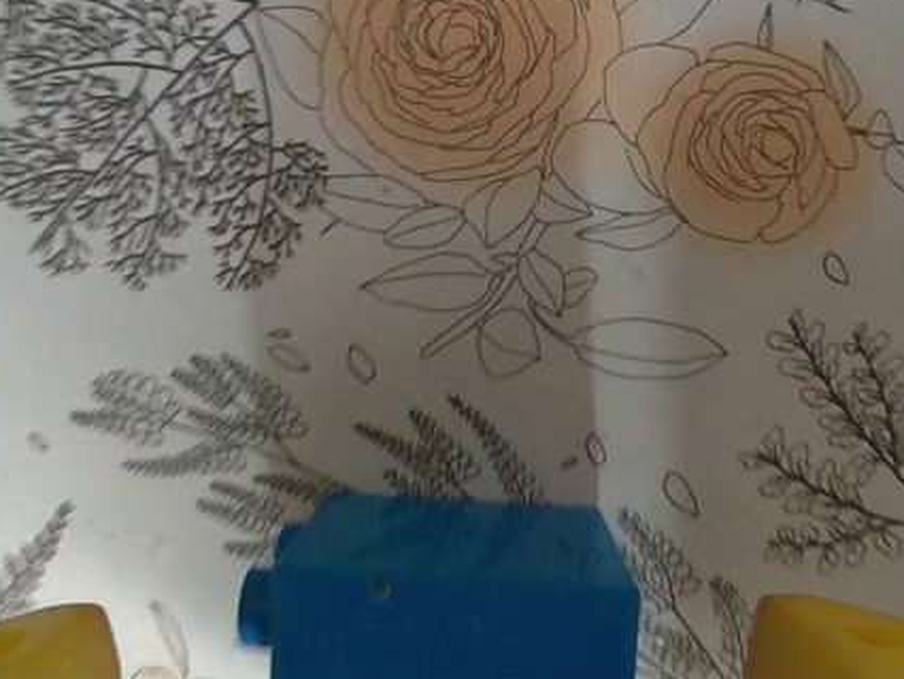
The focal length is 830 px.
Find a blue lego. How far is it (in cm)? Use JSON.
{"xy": [441, 667], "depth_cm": 8.6}
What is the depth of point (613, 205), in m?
0.113
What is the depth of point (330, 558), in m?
0.089
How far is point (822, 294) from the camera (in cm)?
11.2
